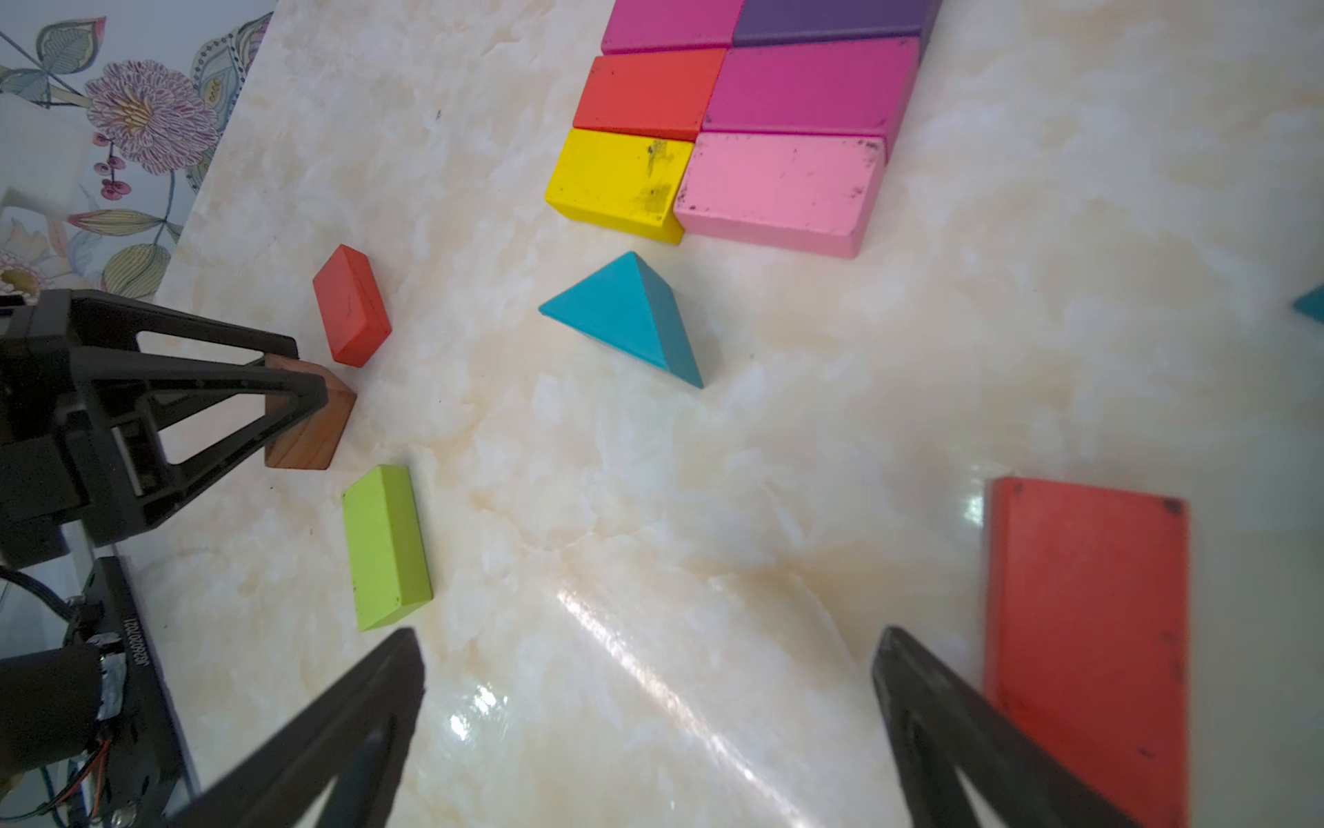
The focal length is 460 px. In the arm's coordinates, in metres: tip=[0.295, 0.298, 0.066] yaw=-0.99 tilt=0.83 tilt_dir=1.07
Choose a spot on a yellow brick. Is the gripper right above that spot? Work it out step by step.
Yellow brick: pixel (618, 176)
Spot straight below the gripper: (729, 616)
Error right in the picture ≈ -0.032 m
Error up in the picture ≈ 0.143 m
Picture right, in the arm's axes = (cos(yaw), sin(yaw)) = (cos(-0.99), sin(-0.99)) = (0.549, -0.836)
Picture up, in the arm's axes = (-sin(yaw), cos(yaw)) = (0.836, 0.549)
Move = error right × picture right + error up × picture up = -0.032 × (0.549, -0.836) + 0.143 × (0.836, 0.549) = (0.102, 0.105) m
Goal = tip + move = (0.295, 0.298) + (0.102, 0.105) = (0.397, 0.403) m
Length of the move = √(0.102² + 0.105²) = 0.146 m
Lined up (within 0.02 m)? 0.146 ≥ 0.02, so no
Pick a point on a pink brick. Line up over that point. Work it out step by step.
Pink brick: pixel (779, 191)
Spot straight below the gripper: (729, 616)
Error right in the picture ≈ 0.026 m
Error up in the picture ≈ 0.118 m
Picture right, in the arm's axes = (cos(yaw), sin(yaw)) = (cos(-0.99), sin(-0.99)) = (0.549, -0.836)
Picture up, in the arm's axes = (-sin(yaw), cos(yaw)) = (0.836, 0.549)
Move = error right × picture right + error up × picture up = 0.026 × (0.549, -0.836) + 0.118 × (0.836, 0.549) = (0.113, 0.043) m
Goal = tip + move = (0.295, 0.298) + (0.113, 0.043) = (0.408, 0.341) m
Length of the move = √(0.113² + 0.043²) = 0.121 m
Already lined up (within 0.02 m)? 0.121 ≥ 0.02, so no
